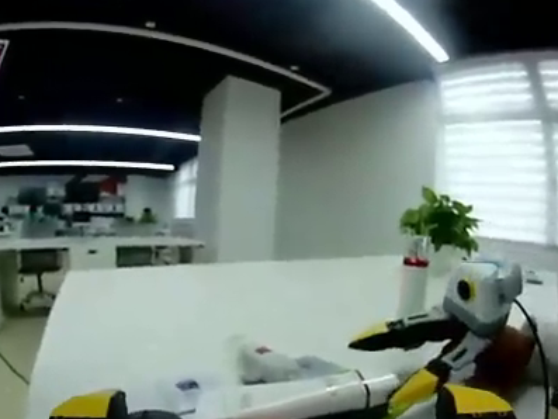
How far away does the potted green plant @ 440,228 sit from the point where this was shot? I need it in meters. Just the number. 1.06
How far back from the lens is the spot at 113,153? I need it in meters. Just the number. 5.03
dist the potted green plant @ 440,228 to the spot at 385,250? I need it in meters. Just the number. 1.92
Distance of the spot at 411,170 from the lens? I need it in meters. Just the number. 2.75
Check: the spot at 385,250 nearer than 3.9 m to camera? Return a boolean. True
